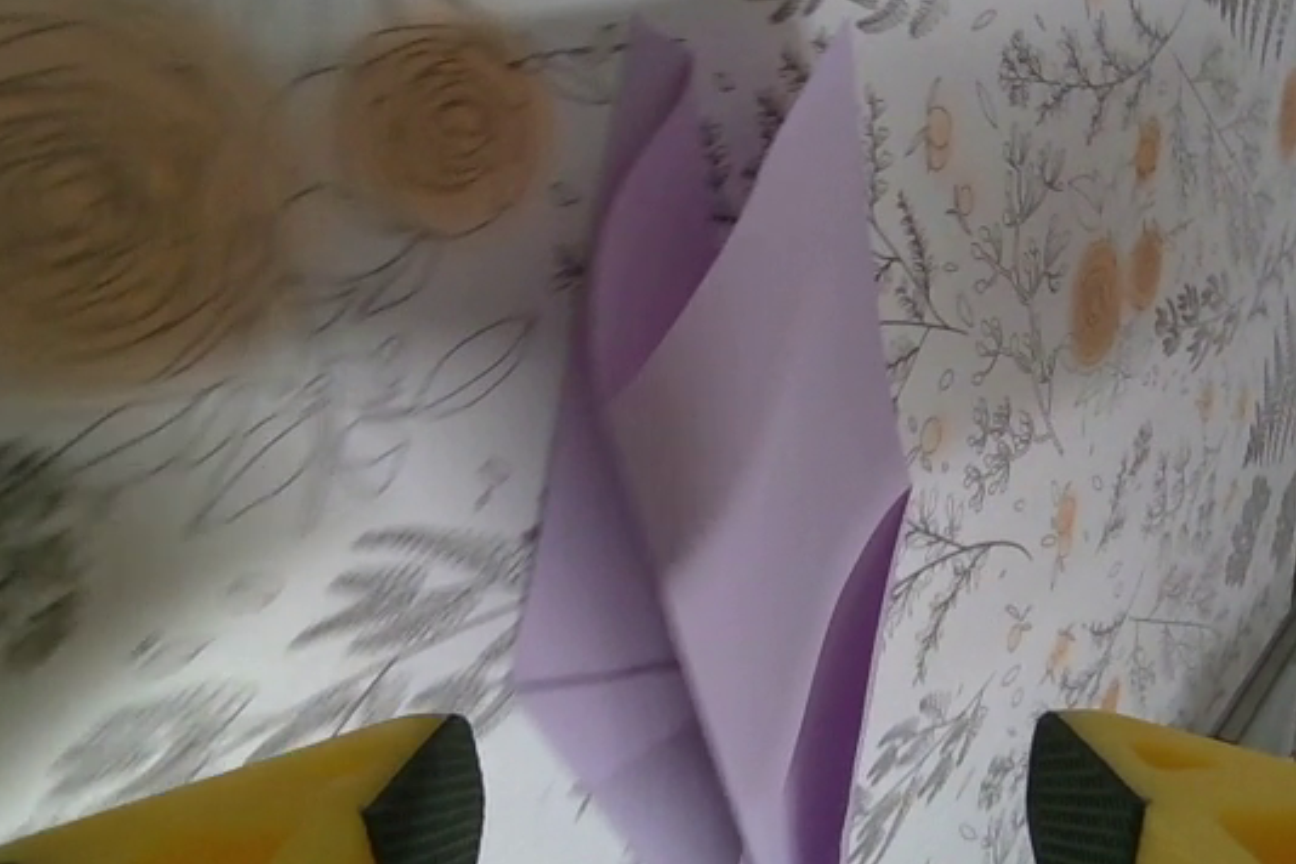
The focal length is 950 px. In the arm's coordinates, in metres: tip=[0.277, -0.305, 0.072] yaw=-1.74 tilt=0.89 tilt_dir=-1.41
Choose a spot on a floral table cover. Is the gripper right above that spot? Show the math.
Floral table cover: at (239, 566)
Where the gripper would land: (442, 611)
Error right in the image ≈ -0.026 m
Error up in the image ≈ 0.014 m
Image right, in the arm's axes = (cos(yaw), sin(yaw)) = (cos(-1.74), sin(-1.74)) = (-0.168, -0.986)
Image up, in the arm's axes = (-sin(yaw), cos(yaw)) = (0.986, -0.168)
Move = error right × image right + error up × image up = -0.026 × (-0.168, -0.986) + 0.014 × (0.986, -0.168) = (0.018, 0.023) m
Target = tip + move = (0.277, -0.305) + (0.018, 0.023) = (0.295, -0.282) m
Length of the move = √(0.018² + 0.023²) = 0.029 m
Lined up (within 0.02 m)? 0.029 ≥ 0.02, so no
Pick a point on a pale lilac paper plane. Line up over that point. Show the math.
Pale lilac paper plane: at (724, 498)
Where the gripper would land: (442, 611)
Error right in the image ≈ 0.055 m
Error up in the image ≈ 0.004 m
Image right, in the arm's axes = (cos(yaw), sin(yaw)) = (cos(-1.74), sin(-1.74)) = (-0.168, -0.986)
Image up, in the arm's axes = (-sin(yaw), cos(yaw)) = (0.986, -0.168)
Move = error right × image right + error up × image up = 0.055 × (-0.168, -0.986) + 0.004 × (0.986, -0.168) = (-0.005, -0.055) m
Target = tip + move = (0.277, -0.305) + (-0.005, -0.055) = (0.272, -0.360) m
Length of the move = √((-0.005)² + (-0.055)²) = 0.055 m
Lined up already (within 0.02 m)? 0.055 ≥ 0.02, so no
